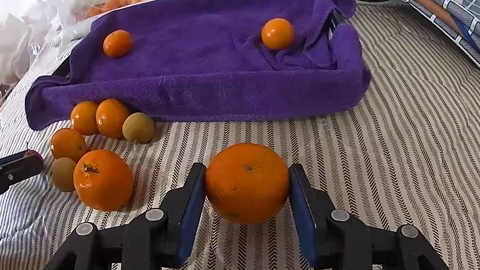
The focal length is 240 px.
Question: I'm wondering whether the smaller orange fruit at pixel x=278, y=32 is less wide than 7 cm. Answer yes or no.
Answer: Yes.

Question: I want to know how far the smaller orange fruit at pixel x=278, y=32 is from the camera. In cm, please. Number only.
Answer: 21.3

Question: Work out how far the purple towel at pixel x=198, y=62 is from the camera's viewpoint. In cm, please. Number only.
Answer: 23.5

